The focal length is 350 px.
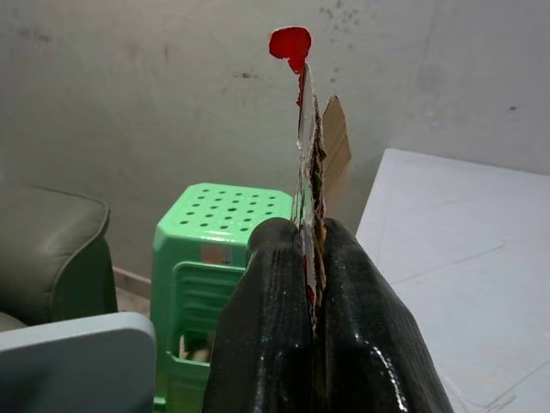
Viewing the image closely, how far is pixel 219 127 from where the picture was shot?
35.91 inches

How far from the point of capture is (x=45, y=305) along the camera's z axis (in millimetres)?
618

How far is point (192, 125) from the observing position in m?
0.93

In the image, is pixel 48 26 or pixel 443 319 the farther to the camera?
pixel 48 26

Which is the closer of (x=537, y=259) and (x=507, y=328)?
(x=507, y=328)

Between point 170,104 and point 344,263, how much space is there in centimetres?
96.0

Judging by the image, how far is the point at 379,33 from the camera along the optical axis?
77.6cm

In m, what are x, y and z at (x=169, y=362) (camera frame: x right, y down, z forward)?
(-0.237, 0.336, 0.754)

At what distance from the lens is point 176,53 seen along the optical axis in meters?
0.88

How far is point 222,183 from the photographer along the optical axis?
969mm

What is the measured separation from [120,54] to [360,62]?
628mm

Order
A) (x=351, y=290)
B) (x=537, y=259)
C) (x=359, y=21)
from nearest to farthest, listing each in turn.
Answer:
(x=351, y=290) → (x=537, y=259) → (x=359, y=21)

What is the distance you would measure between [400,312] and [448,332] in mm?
234

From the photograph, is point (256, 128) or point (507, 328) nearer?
point (507, 328)

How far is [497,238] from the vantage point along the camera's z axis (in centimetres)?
41.3

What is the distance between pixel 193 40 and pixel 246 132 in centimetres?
25.5

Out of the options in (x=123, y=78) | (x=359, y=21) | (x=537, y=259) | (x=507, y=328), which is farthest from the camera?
(x=123, y=78)

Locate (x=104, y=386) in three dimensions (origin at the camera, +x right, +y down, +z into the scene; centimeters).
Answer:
(-19.8, 20.3, 39.3)

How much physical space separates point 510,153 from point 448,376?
78.1cm

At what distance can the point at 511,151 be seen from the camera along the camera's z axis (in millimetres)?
819

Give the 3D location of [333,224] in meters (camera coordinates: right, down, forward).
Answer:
(0.014, 0.004, 0.087)

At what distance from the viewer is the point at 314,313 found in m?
0.06

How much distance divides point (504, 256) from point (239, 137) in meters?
0.68
